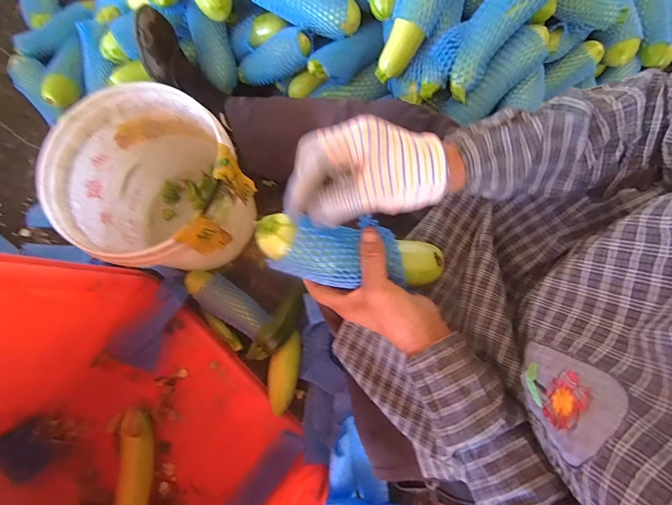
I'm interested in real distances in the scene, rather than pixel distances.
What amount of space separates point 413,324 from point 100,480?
2.215ft

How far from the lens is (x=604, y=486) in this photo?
20.0 centimetres

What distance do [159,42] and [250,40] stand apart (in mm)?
158

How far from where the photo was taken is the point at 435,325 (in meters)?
0.36

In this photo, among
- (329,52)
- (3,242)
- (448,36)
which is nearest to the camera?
(448,36)

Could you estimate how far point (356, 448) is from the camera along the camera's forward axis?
1.918ft

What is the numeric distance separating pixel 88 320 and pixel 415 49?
0.69 m

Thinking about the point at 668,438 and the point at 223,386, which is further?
the point at 223,386

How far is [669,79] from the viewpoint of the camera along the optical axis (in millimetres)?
296

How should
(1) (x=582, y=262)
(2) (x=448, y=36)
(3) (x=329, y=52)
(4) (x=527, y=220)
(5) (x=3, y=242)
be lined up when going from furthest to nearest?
(5) (x=3, y=242) > (3) (x=329, y=52) > (2) (x=448, y=36) > (4) (x=527, y=220) > (1) (x=582, y=262)

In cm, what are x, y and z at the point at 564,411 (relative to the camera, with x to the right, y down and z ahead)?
(15.9, 11.1, 25.1)

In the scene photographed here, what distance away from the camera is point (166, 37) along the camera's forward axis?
1.964 ft

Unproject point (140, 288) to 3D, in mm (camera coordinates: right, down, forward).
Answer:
(-362, 67, 667)

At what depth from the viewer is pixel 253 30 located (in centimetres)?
65.3

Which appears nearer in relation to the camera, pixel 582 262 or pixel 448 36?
pixel 582 262

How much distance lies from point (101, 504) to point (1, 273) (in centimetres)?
49.3

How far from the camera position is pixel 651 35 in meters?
0.68

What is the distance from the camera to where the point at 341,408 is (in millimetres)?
581

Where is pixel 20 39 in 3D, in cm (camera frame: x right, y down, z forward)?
(-67.8, -45.7, 77.5)

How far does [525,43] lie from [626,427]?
548mm

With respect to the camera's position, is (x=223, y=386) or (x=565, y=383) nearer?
(x=565, y=383)

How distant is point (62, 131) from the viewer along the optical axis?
517 mm

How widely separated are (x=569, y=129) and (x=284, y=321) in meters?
0.51
